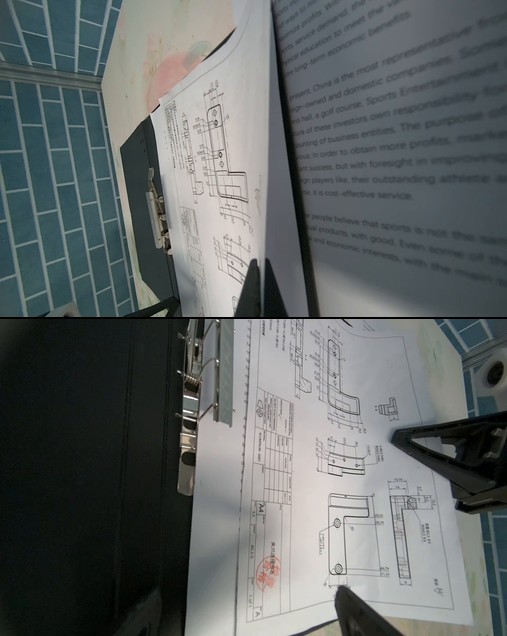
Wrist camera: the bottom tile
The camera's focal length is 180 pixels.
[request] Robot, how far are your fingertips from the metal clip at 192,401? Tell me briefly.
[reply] Distance from the fingertips to the metal clip at 192,401: 11.1cm.
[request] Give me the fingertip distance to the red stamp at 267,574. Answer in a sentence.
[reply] Measured at the fingertips, my distance to the red stamp at 267,574 is 3.8cm.
